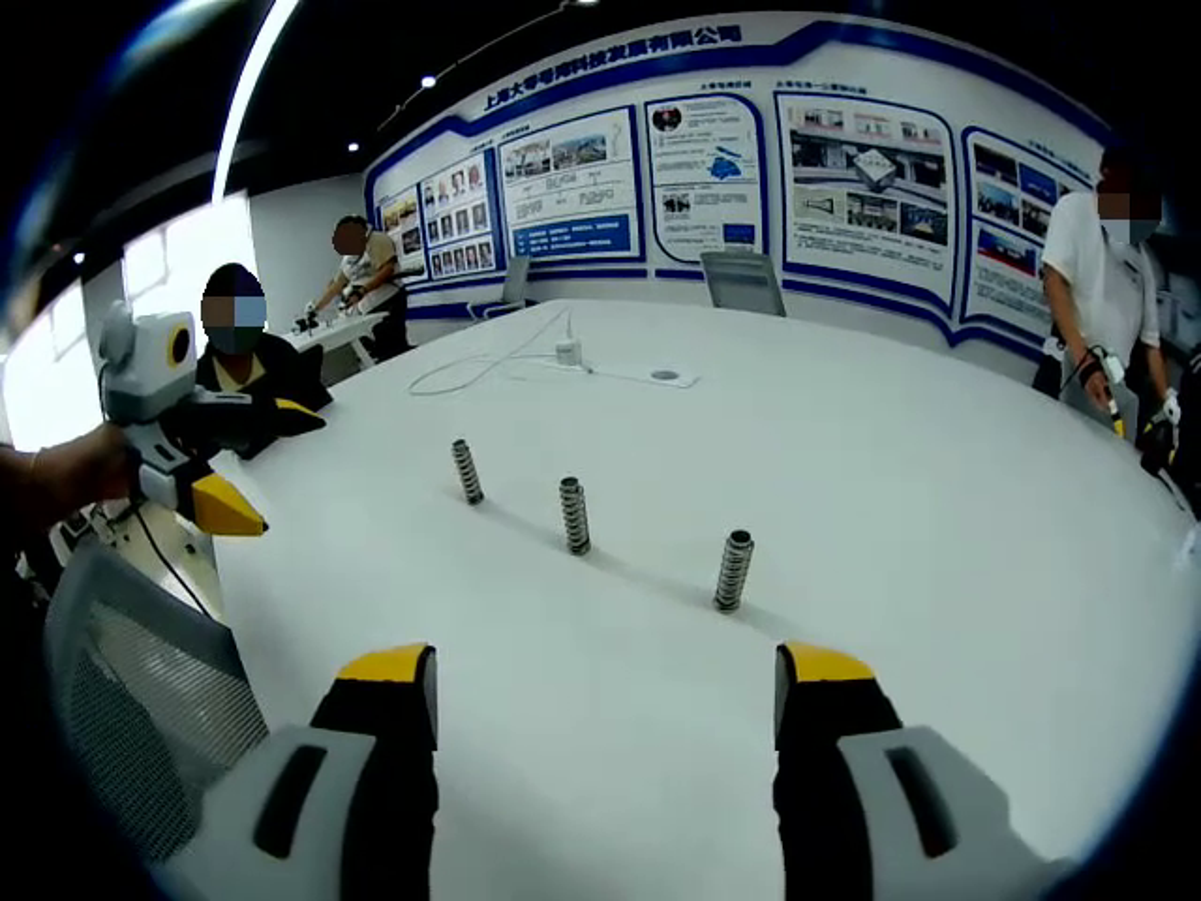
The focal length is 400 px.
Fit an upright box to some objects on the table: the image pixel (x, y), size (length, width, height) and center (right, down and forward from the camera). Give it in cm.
1. metal spring: [738, 550]; [1.5, 1.1, 5.6]; [7.4, 7.1, 20.6] cm

